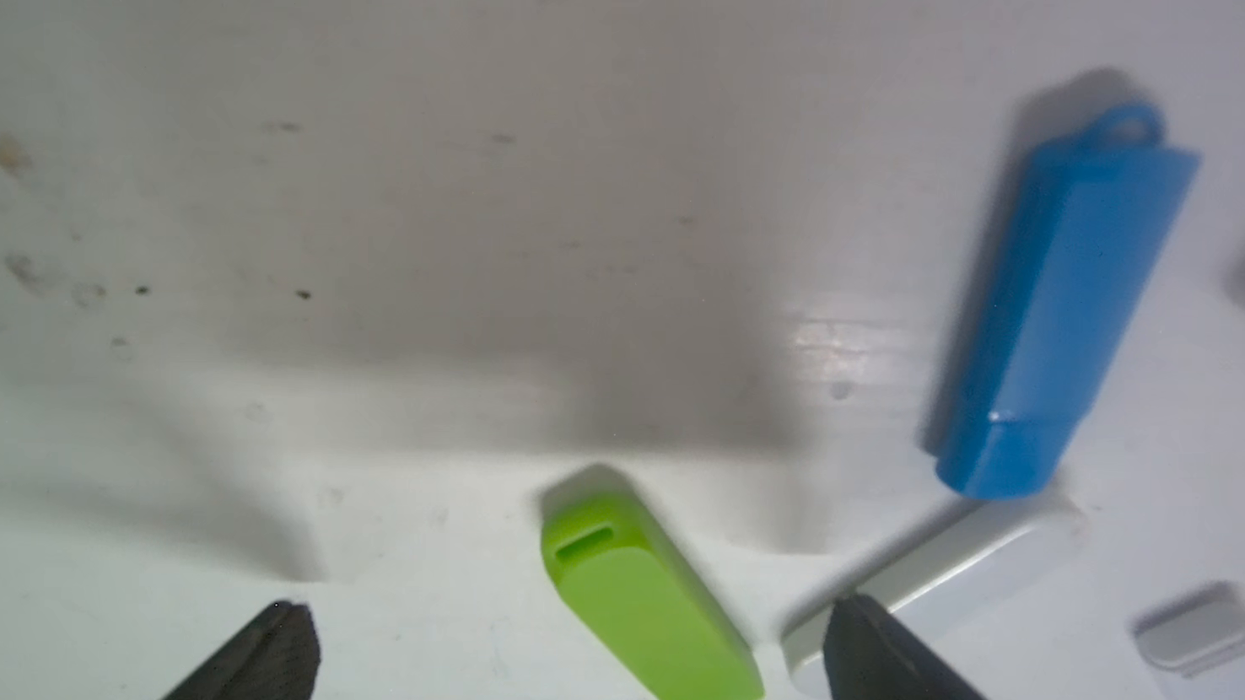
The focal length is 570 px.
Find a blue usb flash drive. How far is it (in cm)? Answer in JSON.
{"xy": [1104, 181], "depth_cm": 6.5}
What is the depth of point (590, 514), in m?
0.092
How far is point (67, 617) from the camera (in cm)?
10.5
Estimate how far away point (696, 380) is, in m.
0.085
